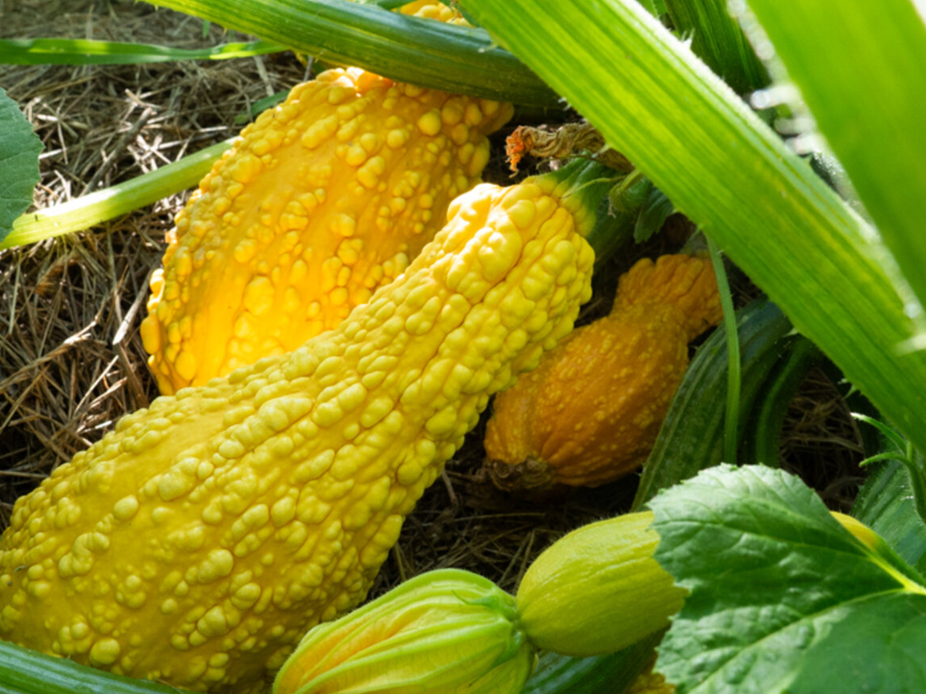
What distance separates the squash flower bud from the camera?

16.6 in.

What distance separates the small orange squash at (604, 382) from the camera?

22.7 in.

What distance separates the vine stem at (730, 355) from the camera?

19.8 in.

What distance separates the yellow bumpy gourd at (285, 462) from the camera?

19.8 in.

